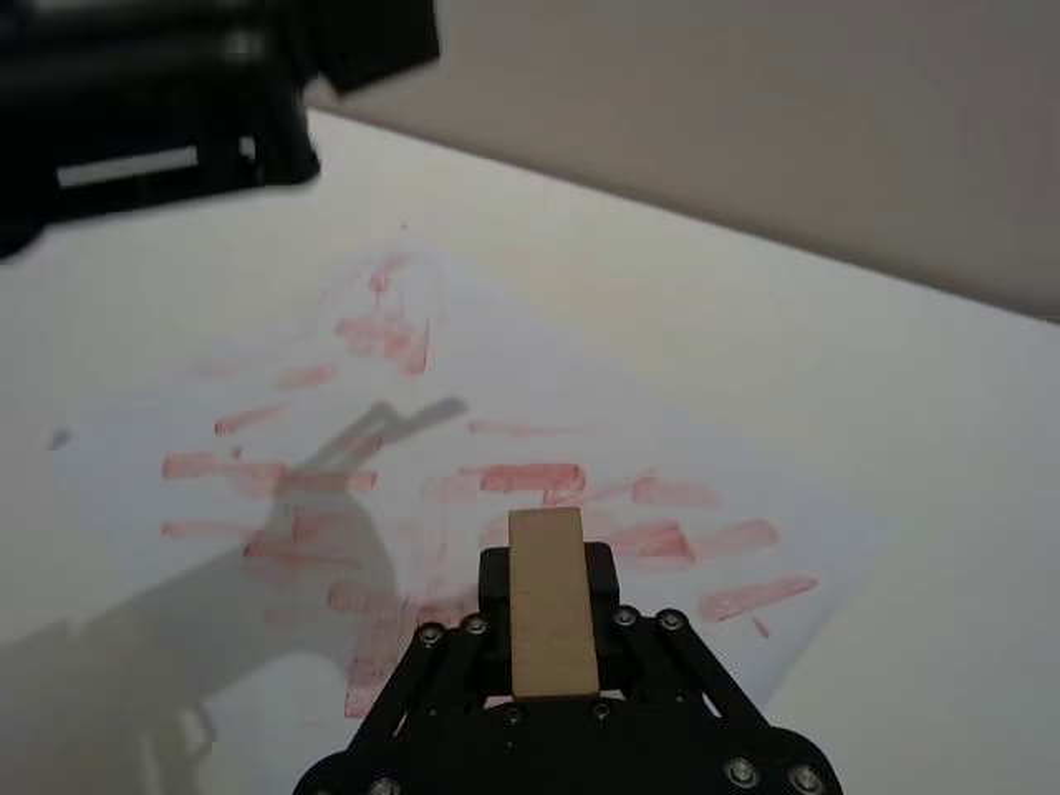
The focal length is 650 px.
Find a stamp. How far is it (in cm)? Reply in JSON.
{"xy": [550, 636], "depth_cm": 13.9}
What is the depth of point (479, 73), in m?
0.414
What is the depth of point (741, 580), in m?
0.233
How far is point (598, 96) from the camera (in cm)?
37.8
